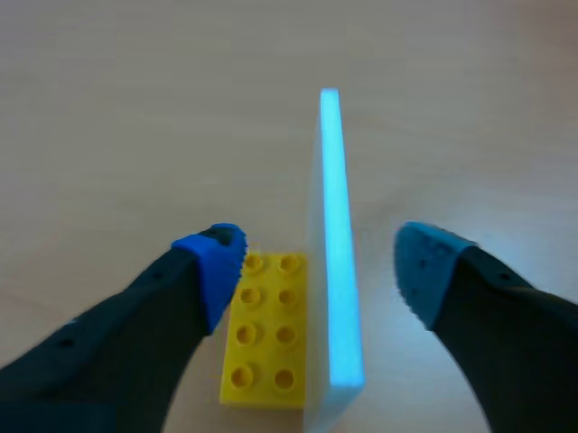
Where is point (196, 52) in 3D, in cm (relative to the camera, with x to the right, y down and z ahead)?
(-7.7, -13.8, 28.4)

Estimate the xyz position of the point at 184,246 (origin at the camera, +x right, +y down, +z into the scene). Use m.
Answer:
(-0.031, 0.007, 0.104)

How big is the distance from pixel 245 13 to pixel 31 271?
0.893 ft

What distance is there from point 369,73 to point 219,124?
127mm

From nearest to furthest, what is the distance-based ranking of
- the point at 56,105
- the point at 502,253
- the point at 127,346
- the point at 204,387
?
the point at 127,346 < the point at 204,387 < the point at 502,253 < the point at 56,105

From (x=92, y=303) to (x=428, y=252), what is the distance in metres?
0.15

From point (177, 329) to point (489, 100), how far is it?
27.9 cm

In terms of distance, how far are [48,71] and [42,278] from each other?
6.94 inches

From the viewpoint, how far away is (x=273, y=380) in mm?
135

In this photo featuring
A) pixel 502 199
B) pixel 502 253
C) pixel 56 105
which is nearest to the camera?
pixel 502 253

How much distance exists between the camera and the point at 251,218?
200mm

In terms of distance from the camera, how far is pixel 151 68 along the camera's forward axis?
270 mm

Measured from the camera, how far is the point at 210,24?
1.008 ft

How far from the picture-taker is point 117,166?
217 millimetres

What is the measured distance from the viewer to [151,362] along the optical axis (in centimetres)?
8.2

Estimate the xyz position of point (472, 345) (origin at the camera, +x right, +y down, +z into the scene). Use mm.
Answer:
(49, 33, 96)

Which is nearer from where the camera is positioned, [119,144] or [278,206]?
[278,206]

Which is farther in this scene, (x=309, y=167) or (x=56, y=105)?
(x=56, y=105)

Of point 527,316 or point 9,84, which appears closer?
point 527,316

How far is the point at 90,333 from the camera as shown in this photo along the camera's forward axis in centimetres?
6.8

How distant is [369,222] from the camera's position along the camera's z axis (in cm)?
20.2

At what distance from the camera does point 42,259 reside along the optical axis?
181mm

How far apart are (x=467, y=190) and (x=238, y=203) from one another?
140 millimetres
